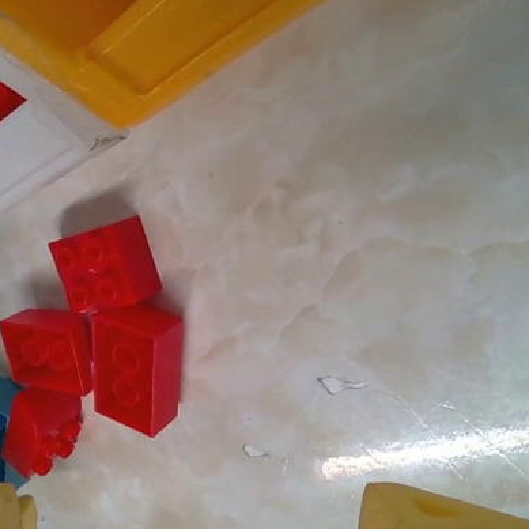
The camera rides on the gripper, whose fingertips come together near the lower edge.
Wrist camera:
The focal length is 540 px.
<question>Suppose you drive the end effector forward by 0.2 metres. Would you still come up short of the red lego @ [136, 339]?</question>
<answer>No</answer>
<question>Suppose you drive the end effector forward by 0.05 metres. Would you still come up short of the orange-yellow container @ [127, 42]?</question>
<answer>Yes</answer>
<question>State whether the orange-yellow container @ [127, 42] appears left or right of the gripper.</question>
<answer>Left</answer>
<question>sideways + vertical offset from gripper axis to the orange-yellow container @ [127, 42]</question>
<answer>Left by 16 millimetres, then up by 74 millimetres</answer>
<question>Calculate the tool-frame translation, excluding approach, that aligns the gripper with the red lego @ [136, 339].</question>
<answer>Left by 19 millimetres, then down by 29 millimetres</answer>
